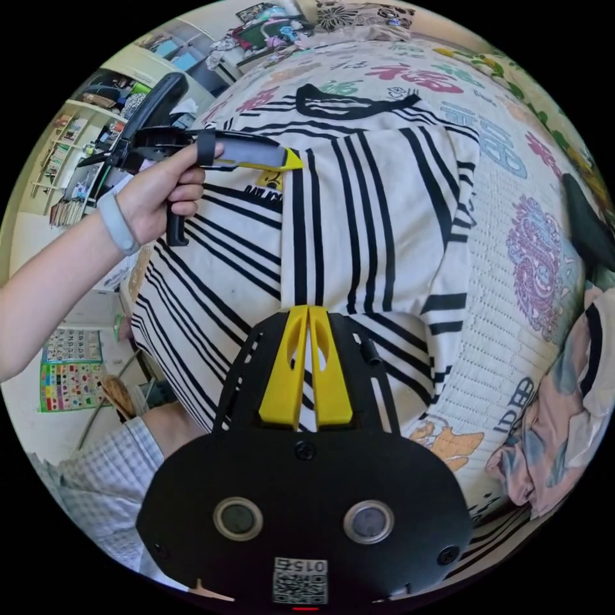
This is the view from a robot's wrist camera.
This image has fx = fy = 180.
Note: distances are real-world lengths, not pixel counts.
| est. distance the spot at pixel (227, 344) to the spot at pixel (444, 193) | 258 millimetres. |
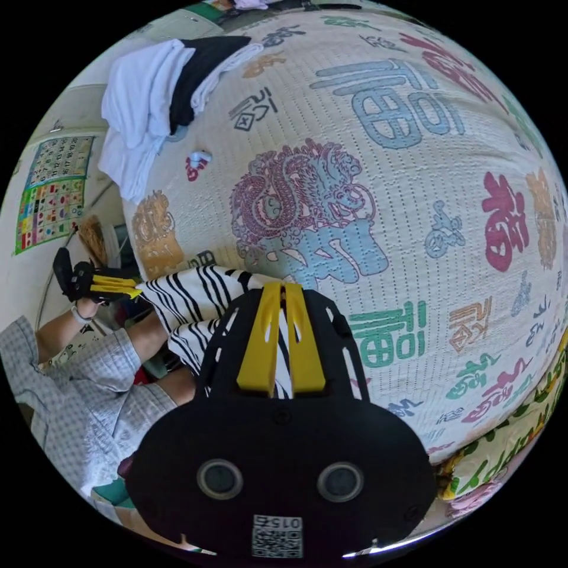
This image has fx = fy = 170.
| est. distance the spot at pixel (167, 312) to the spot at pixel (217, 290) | 165 millimetres. |
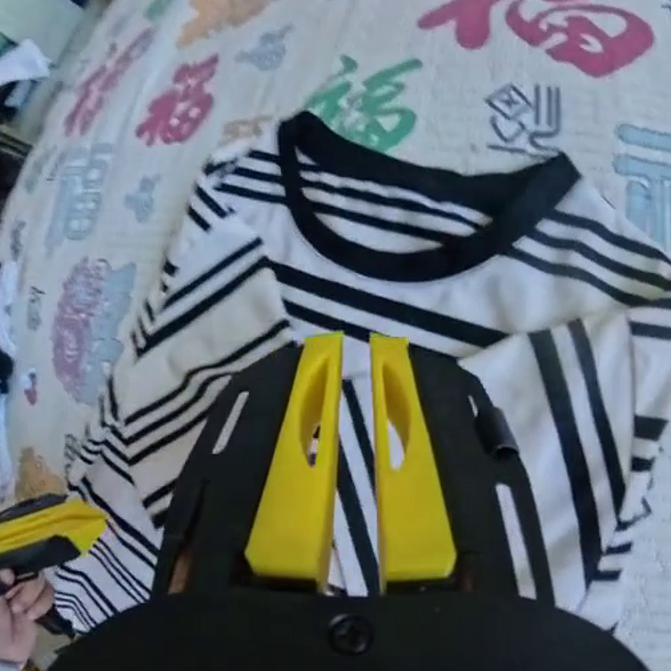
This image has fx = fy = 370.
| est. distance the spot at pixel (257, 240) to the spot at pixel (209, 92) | 197 millimetres. |
